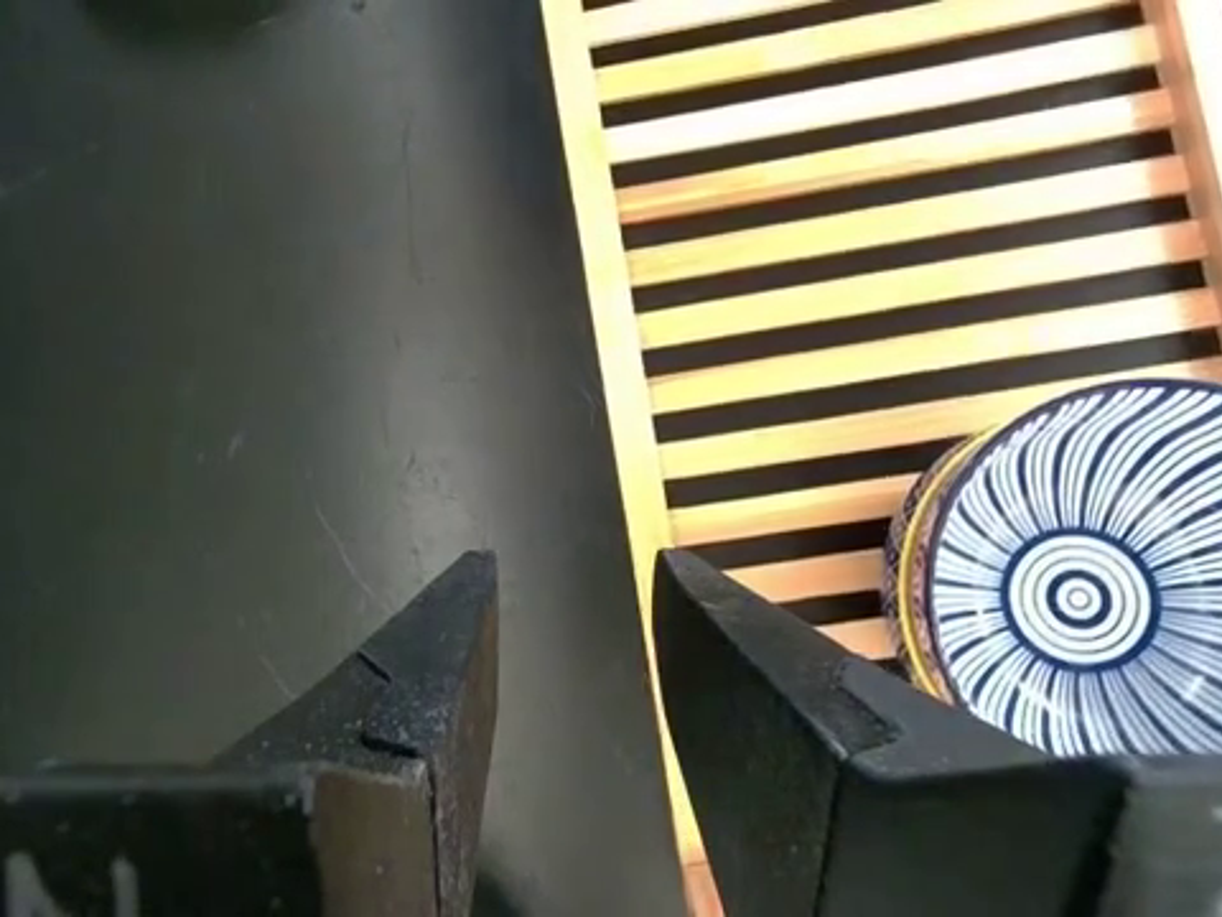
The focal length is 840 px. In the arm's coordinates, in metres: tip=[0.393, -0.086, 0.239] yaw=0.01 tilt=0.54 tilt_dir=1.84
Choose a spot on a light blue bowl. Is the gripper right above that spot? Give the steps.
Light blue bowl: pixel (1126, 587)
Where the gripper would land: (628, 595)
Gap right in the picture ≈ 0.136 m
Gap up in the picture ≈ 0.003 m
Picture right, in the arm's axes = (cos(yaw), sin(yaw)) = (cos(0.01), sin(0.01)) = (1.000, 0.010)
Picture up, in the arm's axes = (-sin(yaw), cos(yaw)) = (-0.010, 1.000)
Move = gap right × picture right + gap up × picture up = 0.136 × (1.000, 0.010) + 0.003 × (-0.010, 1.000) = (0.136, 0.004) m
Goal = tip + move = (0.393, -0.086) + (0.136, 0.004) = (0.529, -0.082) m
Length of the move = √(0.136² + 0.004²) = 0.136 m
Lined up (within 0.02 m)? 0.136 ≥ 0.02, so no
